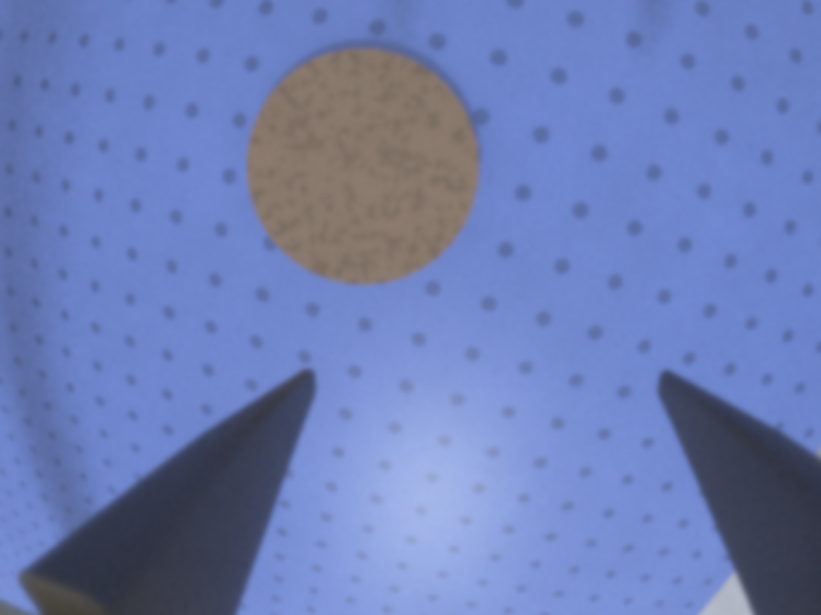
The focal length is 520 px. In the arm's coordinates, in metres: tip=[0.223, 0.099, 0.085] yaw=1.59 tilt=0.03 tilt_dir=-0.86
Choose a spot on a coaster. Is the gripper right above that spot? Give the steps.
Coaster: pixel (362, 166)
Where the gripper would land: (486, 272)
Error right in the picture: about -0.044 m
Error up in the picture: about 0.039 m
Picture right, in the arm's axes = (cos(yaw), sin(yaw)) = (cos(1.59), sin(1.59)) = (-0.019, 1.000)
Picture up, in the arm's axes = (-sin(yaw), cos(yaw)) = (-1.000, -0.019)
Move = error right * picture right + error up * picture up = -0.044 * (-0.019, 1.000) + 0.039 * (-1.000, -0.019) = (-0.038, -0.045) m
Goal = tip + move = (0.223, 0.099) + (-0.038, -0.045) = (0.185, 0.054) m
Distance to move = sqrt((-0.038)^2 + (-0.045)^2) = 0.059 m
Lined up (within 0.02 m)? 0.059 >= 0.02, so no
